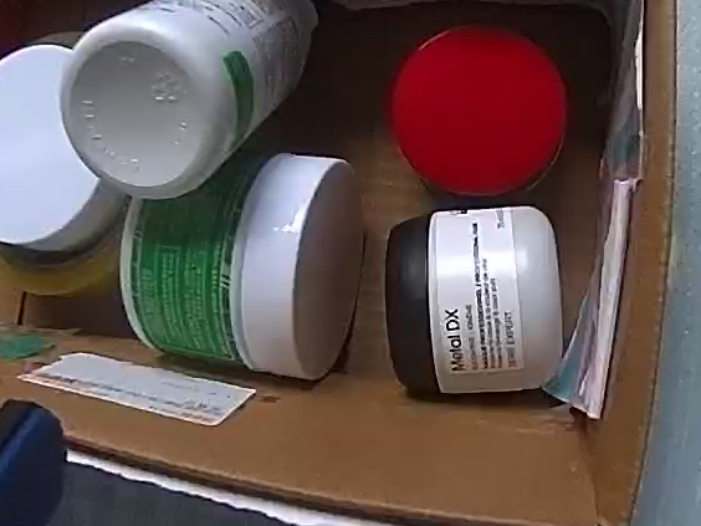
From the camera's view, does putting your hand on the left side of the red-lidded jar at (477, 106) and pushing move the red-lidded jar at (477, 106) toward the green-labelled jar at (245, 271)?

no

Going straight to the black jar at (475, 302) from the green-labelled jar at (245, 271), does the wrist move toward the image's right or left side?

right

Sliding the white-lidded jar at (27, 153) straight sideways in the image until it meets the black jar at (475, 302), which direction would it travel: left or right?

right

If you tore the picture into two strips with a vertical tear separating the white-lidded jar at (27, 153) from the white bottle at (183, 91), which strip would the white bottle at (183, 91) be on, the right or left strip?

right

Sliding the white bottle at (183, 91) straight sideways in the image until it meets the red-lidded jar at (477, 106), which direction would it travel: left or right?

right

